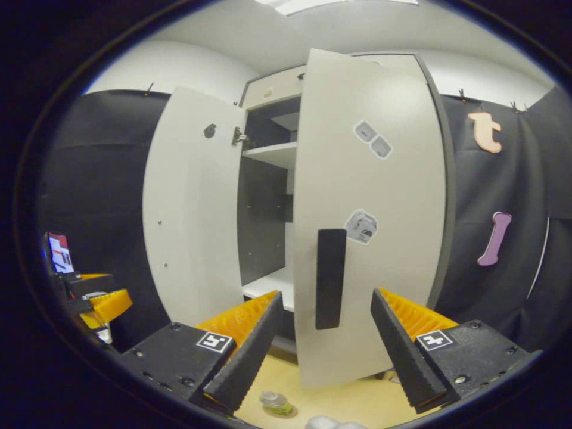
(1) Range to the spot at pixel (x=238, y=147) in cm? Tell me briefly.
Solution: The z-distance from the camera to the spot at pixel (x=238, y=147) is 48.4 centimetres.
(2) Need depth of the spot at pixel (x=243, y=154) from the camera. In cm, please. Tell me briefly.
Solution: Looking through the camera, the spot at pixel (x=243, y=154) is about 51.0 centimetres away.
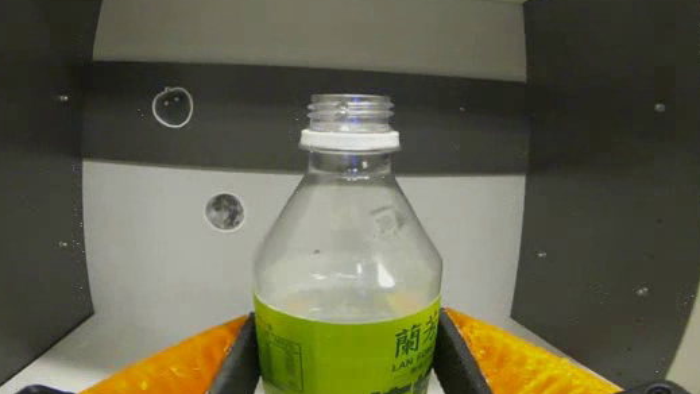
(3) Range to the spot at pixel (x=294, y=150) in cm? Tell me briefly.
Solution: The z-distance from the camera to the spot at pixel (x=294, y=150) is 41.0 centimetres.
(4) Need depth of the bottle at (x=348, y=323) from the camera. In cm, please. Tell me briefly.
Solution: Looking through the camera, the bottle at (x=348, y=323) is about 11.2 centimetres away.
